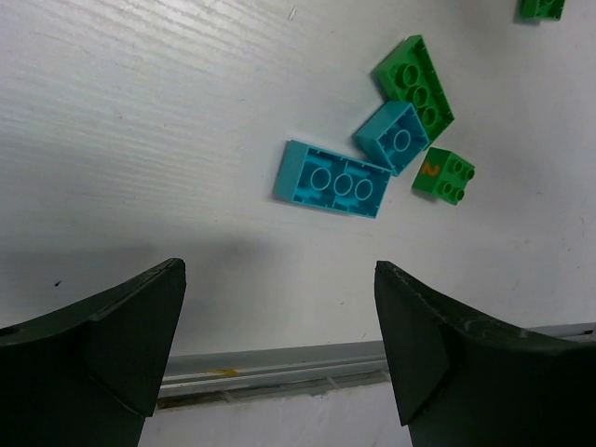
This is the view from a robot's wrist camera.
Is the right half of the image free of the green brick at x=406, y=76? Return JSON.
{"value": "no"}
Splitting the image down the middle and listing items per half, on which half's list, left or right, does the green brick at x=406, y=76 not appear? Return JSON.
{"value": "left"}
